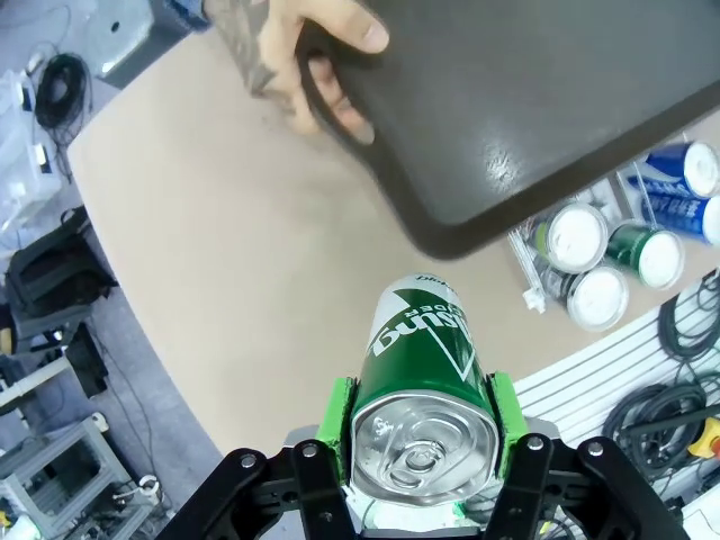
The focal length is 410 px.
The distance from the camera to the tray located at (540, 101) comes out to 0.27 meters.
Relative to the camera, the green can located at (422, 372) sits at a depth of 0.12 meters.
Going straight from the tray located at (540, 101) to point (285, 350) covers 0.41 meters.
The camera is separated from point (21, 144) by 1.39 meters.
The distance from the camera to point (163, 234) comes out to 0.51 meters.
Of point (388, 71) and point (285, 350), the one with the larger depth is point (285, 350).
